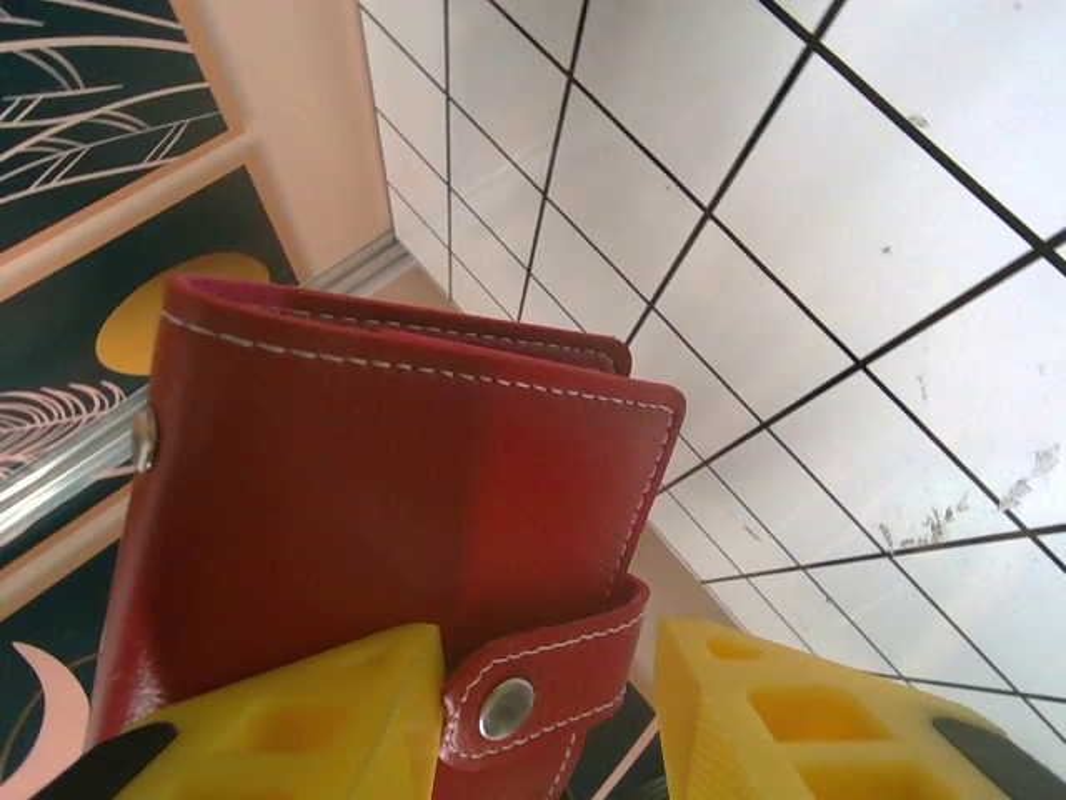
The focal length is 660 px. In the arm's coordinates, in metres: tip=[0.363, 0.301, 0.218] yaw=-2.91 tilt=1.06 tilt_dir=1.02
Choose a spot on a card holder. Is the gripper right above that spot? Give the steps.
Card holder: pixel (385, 502)
Spot straight below the gripper: (561, 637)
Offset right in the picture ≈ -0.023 m
Offset up in the picture ≈ 0.026 m
Picture right, in the arm's axes = (cos(yaw), sin(yaw)) = (cos(-2.91), sin(-2.91)) = (-0.973, -0.230)
Picture up, in the arm's axes = (-sin(yaw), cos(yaw)) = (0.230, -0.973)
Move = offset right × picture right + offset up × picture up = -0.023 × (-0.973, -0.230) + 0.026 × (0.230, -0.973) = (0.028, -0.020) m
Goal = tip + move = (0.363, 0.301) + (0.028, -0.020) = (0.391, 0.281) m
Distance to move = √(0.028² + (-0.020)²) = 0.034 m
Lined up (within 0.02 m)? 0.034 ≥ 0.02, so no
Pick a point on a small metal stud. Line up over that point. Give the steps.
Small metal stud: pixel (502, 709)
Spot straight below the gripper: (561, 637)
Offset right in the picture ≈ 0.002 m
Offset up in the picture ≈ 0.001 m
Picture right, in the arm's axes = (cos(yaw), sin(yaw)) = (cos(-2.91), sin(-2.91)) = (-0.973, -0.230)
Picture up, in the arm's axes = (-sin(yaw), cos(yaw)) = (0.230, -0.973)
Move = offset right × picture right + offset up × picture up = 0.002 × (-0.973, -0.230) + 0.001 × (0.230, -0.973) = (-0.002, -0.001) m
Goal = tip + move = (0.363, 0.301) + (-0.002, -0.001) = (0.361, 0.300) m
Distance to move = √((-0.002)² + (-0.001)²) = 0.002 m
Lined up already (within 0.02 m)? 0.002 < 0.02, so yes
